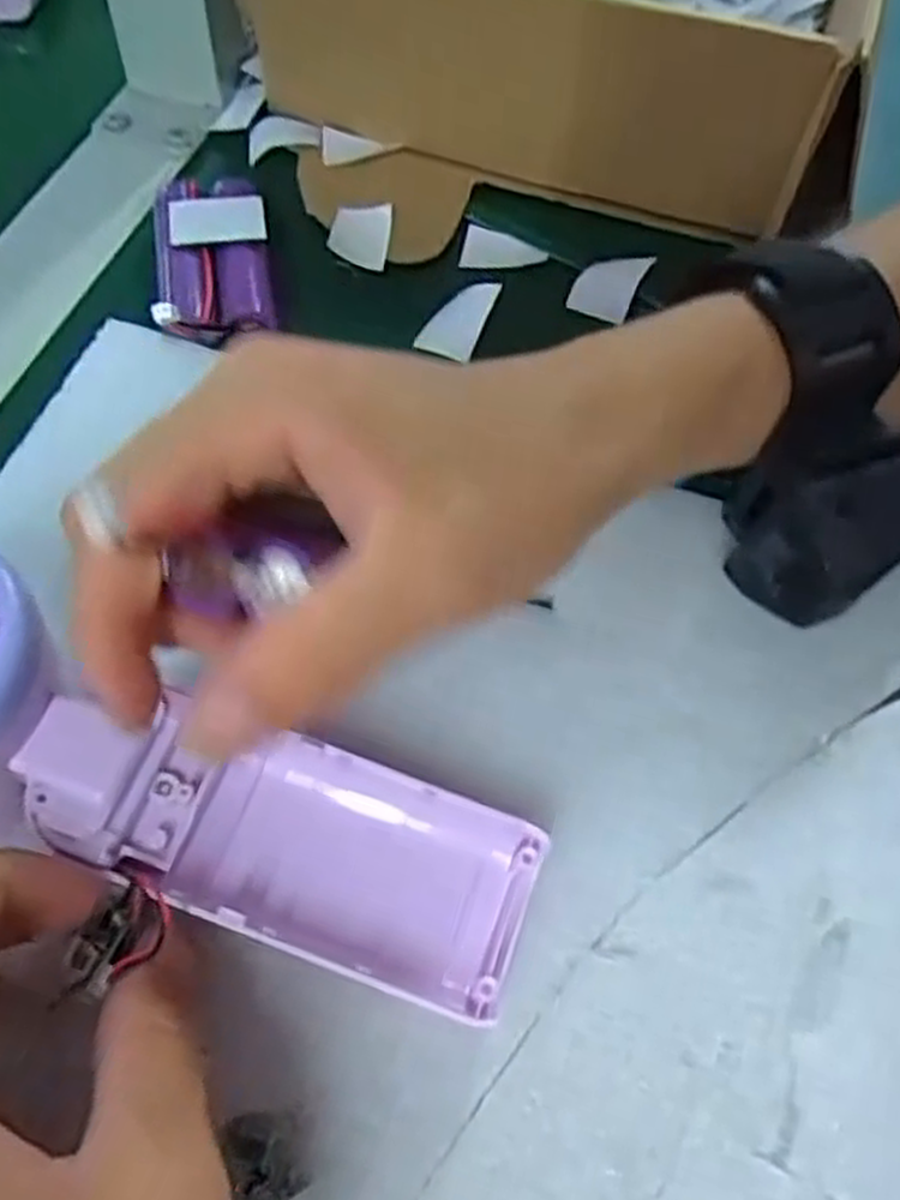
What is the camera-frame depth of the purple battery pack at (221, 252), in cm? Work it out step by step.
Edge pixels: (217, 181), (217, 345)
Physical size parallel to the image plane: about 5.4 cm
Size in the image = 345 - 181 = 164 px
Focal length: about 940 px
Depth = focal length * physical size / size in the image = 940 * 5.4 / 164 = 31.0 cm
